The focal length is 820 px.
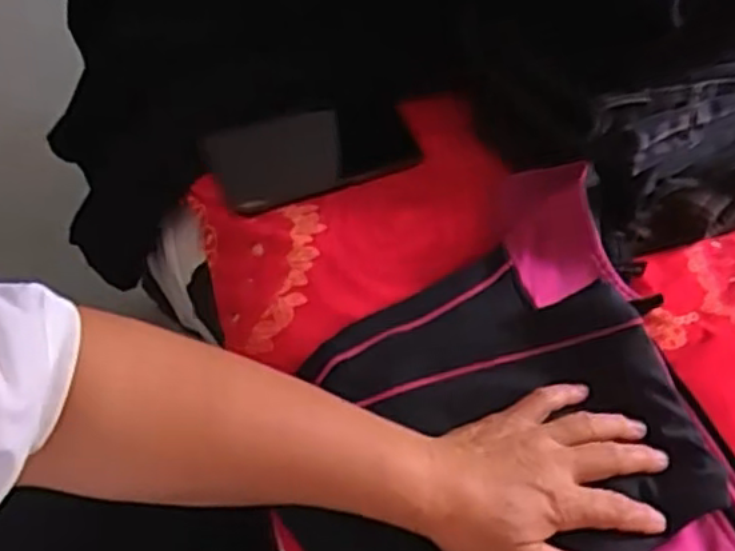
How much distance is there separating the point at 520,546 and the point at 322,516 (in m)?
0.13

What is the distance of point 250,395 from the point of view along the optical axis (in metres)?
0.42

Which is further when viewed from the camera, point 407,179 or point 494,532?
point 407,179

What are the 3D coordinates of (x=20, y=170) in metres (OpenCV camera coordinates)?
(-0.721, -0.225, 1.810)

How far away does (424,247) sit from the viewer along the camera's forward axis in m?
0.59

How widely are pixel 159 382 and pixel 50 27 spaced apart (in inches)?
55.08

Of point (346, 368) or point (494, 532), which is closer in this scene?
point (494, 532)

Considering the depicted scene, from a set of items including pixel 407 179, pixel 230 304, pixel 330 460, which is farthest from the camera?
pixel 407 179

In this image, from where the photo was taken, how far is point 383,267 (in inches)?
22.85

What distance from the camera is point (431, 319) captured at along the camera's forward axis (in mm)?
543

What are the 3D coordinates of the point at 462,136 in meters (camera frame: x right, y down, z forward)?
(0.080, -0.116, 0.675)

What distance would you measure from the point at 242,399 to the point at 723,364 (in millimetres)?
351

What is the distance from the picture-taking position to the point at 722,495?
49.7 centimetres

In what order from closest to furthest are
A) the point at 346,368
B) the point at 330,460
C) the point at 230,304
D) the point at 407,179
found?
the point at 330,460 → the point at 346,368 → the point at 230,304 → the point at 407,179

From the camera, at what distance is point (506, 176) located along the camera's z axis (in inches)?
24.90

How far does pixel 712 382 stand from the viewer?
56.1 cm

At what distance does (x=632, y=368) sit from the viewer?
1.707 feet

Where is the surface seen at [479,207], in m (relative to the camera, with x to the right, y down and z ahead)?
(0.086, -0.052, 0.620)

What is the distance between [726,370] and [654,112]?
19.8 centimetres

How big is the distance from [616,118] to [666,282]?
0.437 feet

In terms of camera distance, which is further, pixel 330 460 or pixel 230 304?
pixel 230 304

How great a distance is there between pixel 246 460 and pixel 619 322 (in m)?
0.25

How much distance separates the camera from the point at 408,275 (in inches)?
22.58
